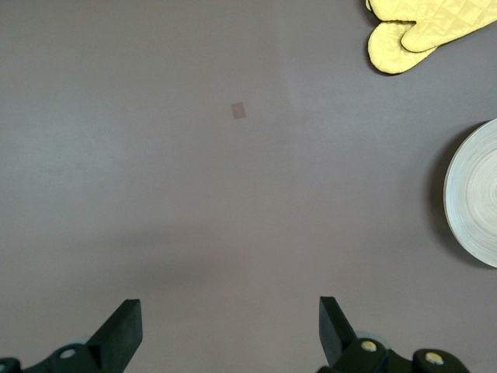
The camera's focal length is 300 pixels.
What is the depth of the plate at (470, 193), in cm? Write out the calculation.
Actual span ≈ 22.1 cm
Edges: (470, 135), (470, 252)
Span in the image = 252 - 135 = 117 px
Distance from the camera = focal length × actual span / span in the image = 300 × 22.1 / 117 = 56.7 cm
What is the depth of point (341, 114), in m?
0.584
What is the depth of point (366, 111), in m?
0.583
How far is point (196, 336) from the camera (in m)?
0.630
